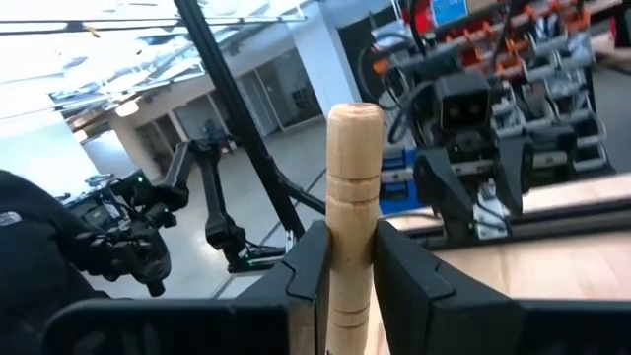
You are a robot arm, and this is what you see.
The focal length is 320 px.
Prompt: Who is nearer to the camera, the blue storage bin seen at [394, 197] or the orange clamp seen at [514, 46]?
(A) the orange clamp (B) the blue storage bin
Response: B

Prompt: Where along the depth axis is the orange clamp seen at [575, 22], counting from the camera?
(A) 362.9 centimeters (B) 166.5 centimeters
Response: B

